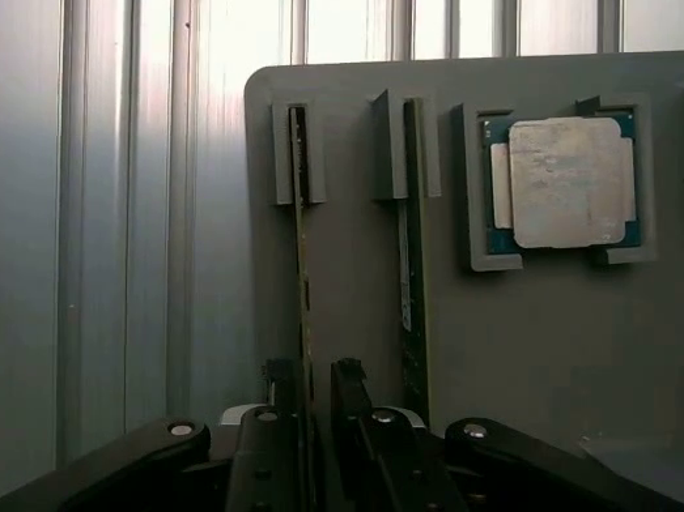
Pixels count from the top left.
* **width across the square silver processor chip at x=572, y=166:** 4 centimeters.
* **depth reading for the square silver processor chip at x=572, y=166:** 17 centimeters.
